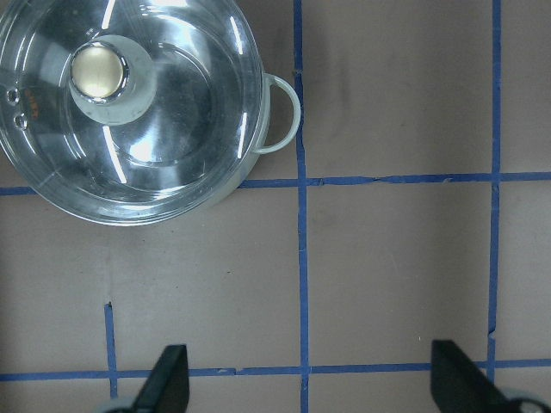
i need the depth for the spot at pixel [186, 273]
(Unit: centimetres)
49.4

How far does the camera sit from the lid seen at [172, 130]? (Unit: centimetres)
41.8

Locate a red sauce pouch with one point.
no red sauce pouch in view

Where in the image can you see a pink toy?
pink toy not found

